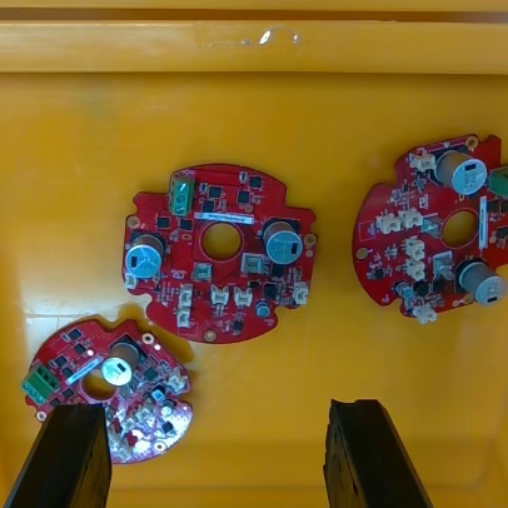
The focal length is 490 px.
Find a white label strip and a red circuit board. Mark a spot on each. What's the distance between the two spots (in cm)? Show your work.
White label strip: at (198, 215), depth ≈ 23.2 cm
Red circuit board: at (382, 265), depth ≈ 23.4 cm
Gap in the image plane ≈ 9.1 cm
Depth gap = 23.4 − 23.2 = 0.2 cm
Straight-line distance = √(gap in the image plane² + depth gap²) = √(9.1² + 0.2²) = 9.1 cm
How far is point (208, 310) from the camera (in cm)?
24.3
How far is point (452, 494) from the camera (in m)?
0.308
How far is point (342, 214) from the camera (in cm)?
23.8
